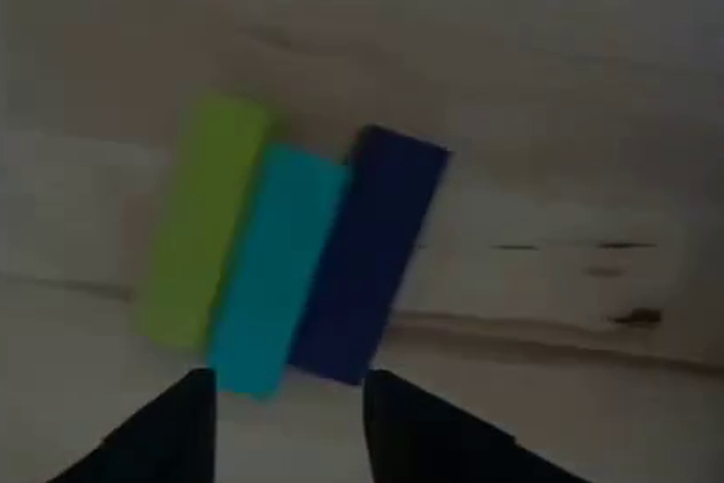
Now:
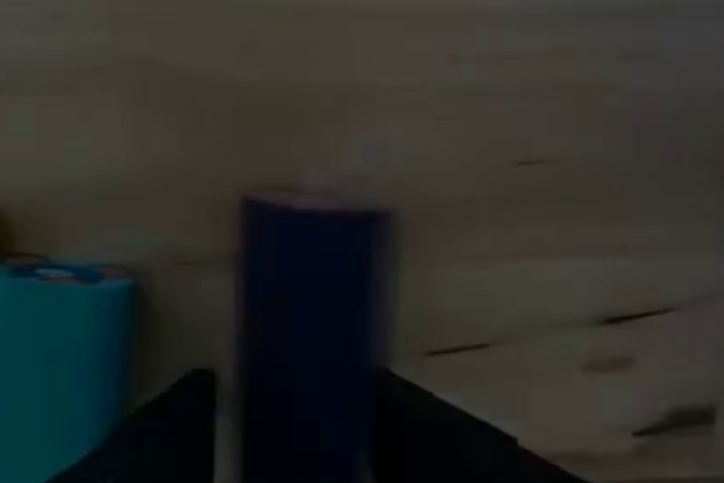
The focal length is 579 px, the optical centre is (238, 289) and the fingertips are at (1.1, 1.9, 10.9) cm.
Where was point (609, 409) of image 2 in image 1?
[598, 301]
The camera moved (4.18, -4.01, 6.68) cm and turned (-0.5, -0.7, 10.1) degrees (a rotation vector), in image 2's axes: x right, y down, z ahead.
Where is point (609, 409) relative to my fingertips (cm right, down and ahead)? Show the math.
Same point in image 1: (598, 301)
Lens distortion: small
Corrected for the turn = (598, 301) rotated by (0.5, 0.7, -10.1) degrees = (604, 232)
Parallax in y = 232 - 409 = -177 px
Pixels from centre = 232 - 289 = -57 px
Depth = (focal length * move down - pixels from centre * move ahead) / parallax = (579 * (-4.01) - (-57) * 6.68) / (-177) = (-2321.79 - (-380.76)) / (-177) = -1941.03 / (-177) = 11.0 cm
Right of the camera = (x - centre x) * depth / focal length = (609 - 238) * 11.0 / 579 = 7.0 cm
Down from the camera = (y - centre y) * depth / focal length = (409 - 289) * 11.0 / 579 = 2.3 cm
Offset = (right, down, depth) - fingertips = (7.0, 2.3, 11.0) - (1.1, 1.9, 10.9) = (5.9, 0.4, 0.1) cm
Between the fingers? no
